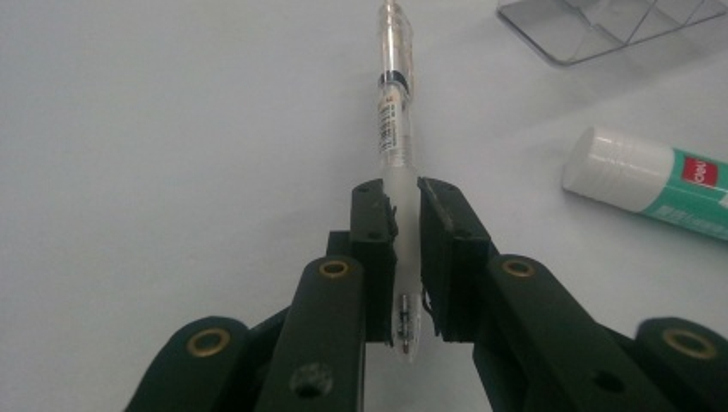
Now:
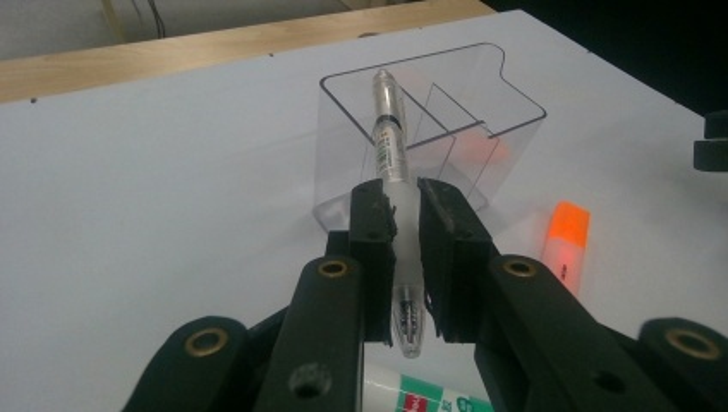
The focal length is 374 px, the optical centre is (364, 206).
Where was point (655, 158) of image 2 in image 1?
out of view
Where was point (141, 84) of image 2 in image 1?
out of view
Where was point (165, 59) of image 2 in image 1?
out of view
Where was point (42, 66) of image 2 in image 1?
out of view
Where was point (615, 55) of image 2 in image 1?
out of view
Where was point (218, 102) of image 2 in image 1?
out of view
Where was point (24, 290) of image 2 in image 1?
[205, 67]
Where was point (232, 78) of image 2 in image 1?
out of view
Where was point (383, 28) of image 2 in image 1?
out of view
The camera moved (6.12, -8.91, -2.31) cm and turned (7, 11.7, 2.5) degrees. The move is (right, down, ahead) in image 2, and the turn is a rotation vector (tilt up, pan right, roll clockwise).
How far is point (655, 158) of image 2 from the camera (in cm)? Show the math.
Same point in image 1: out of view, so can't triangulate
Depth by eye ≈ 36.0 cm
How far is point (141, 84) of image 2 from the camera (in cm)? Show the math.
Same point in image 1: out of view, so can't triangulate
Depth by eye ≈ 32.2 cm
